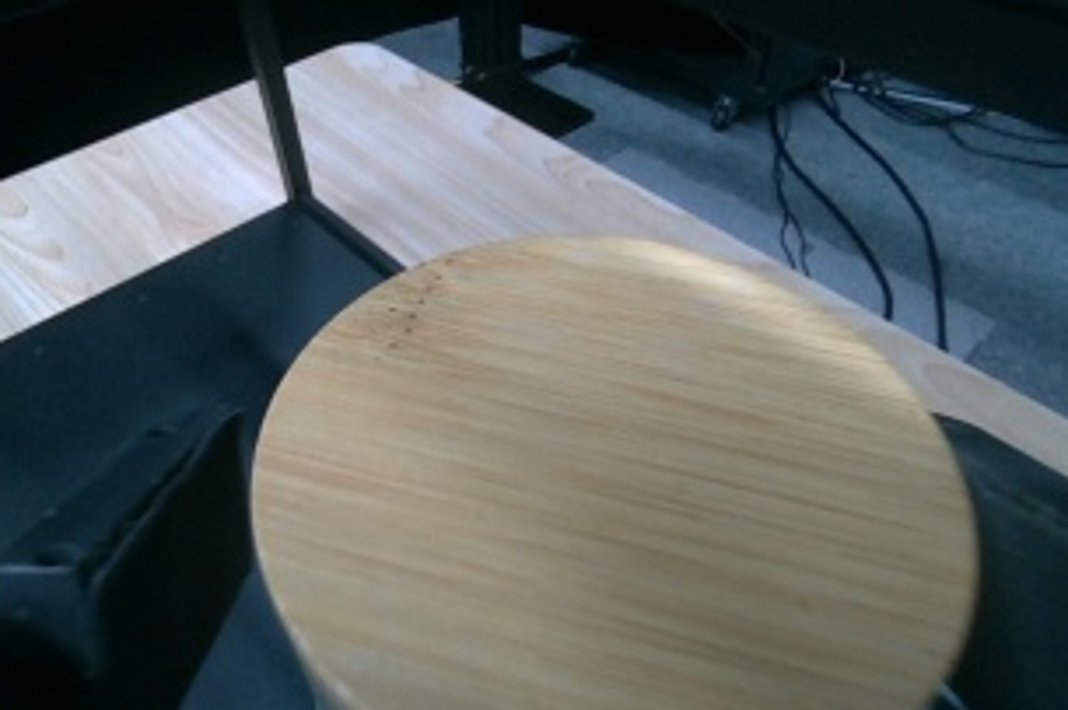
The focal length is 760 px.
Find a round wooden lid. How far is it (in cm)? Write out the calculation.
Pixel: (614, 519)
Edge pixels: (257, 521), (971, 521)
Span in pixels = 971 - 257 = 714 px
Real span ~ 6.0 cm
Depth = focal length * real span / span in pixels = 760 * 6.0 / 714 = 6.4 cm
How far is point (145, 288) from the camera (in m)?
0.333
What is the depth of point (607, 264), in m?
0.091
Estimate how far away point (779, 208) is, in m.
1.404
